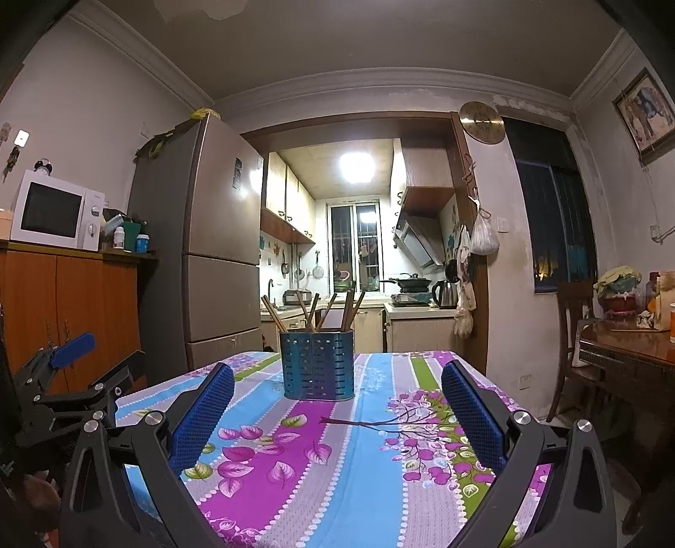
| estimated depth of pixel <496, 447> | 0.06 meters |
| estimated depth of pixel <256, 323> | 1.36 meters |
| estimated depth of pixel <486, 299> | 1.32 meters |
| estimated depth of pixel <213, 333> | 1.02 meters |
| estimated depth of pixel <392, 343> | 1.68 meters |
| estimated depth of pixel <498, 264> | 1.31 meters |
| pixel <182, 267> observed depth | 0.90 meters |
